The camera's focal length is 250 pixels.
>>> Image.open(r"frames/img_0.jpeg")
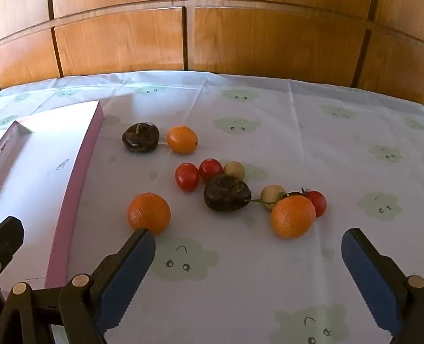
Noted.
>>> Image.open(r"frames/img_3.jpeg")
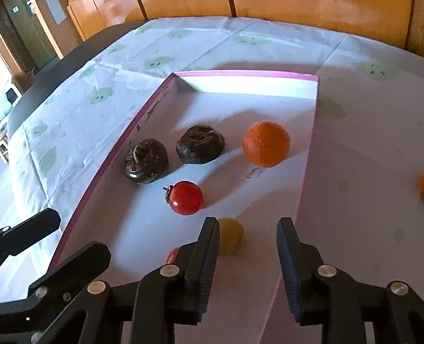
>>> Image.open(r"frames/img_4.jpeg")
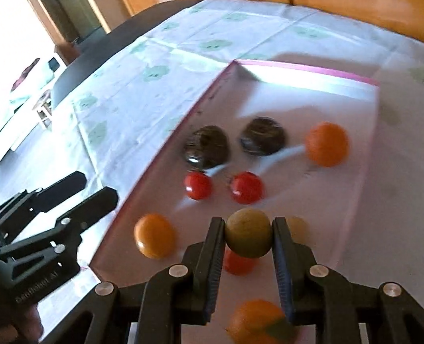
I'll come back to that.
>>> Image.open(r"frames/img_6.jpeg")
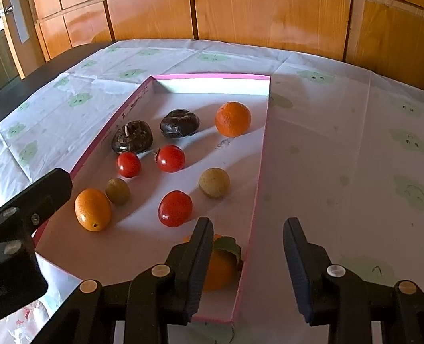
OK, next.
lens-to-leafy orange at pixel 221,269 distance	15 centimeters
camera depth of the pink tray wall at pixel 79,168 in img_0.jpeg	25 centimeters
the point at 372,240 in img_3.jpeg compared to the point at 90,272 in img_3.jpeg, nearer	the point at 90,272 in img_3.jpeg
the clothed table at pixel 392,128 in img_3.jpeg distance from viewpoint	20 centimeters
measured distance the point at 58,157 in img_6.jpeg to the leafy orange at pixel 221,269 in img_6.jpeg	28 centimeters
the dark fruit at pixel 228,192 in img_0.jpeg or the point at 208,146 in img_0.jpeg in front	the dark fruit at pixel 228,192 in img_0.jpeg
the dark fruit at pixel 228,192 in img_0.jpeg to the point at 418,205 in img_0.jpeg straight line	25 centimeters
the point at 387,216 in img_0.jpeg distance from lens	22 centimeters
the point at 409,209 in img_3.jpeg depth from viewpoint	15 centimeters
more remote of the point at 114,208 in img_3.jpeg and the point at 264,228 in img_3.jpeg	the point at 114,208 in img_3.jpeg
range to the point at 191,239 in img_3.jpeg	19 centimeters
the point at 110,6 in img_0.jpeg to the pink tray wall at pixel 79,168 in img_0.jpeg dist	40 centimeters
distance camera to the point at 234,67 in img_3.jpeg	32 centimeters
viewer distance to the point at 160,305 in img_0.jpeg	17 centimeters
